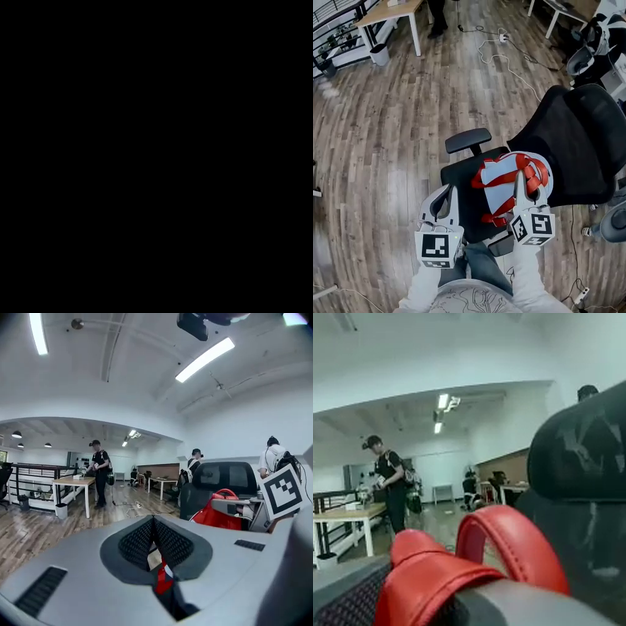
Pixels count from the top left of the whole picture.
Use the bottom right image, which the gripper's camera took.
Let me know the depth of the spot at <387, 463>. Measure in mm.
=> Somewhere near 2390 millimeters.
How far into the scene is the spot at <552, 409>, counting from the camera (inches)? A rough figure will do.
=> Maybe 112 inches.
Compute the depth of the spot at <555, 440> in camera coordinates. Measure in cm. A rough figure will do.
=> Looks like 35 centimeters.
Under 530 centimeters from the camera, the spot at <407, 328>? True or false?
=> True
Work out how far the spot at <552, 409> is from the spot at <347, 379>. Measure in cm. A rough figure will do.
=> 295 centimeters
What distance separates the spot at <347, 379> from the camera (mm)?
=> Estimated at 1999 millimeters.
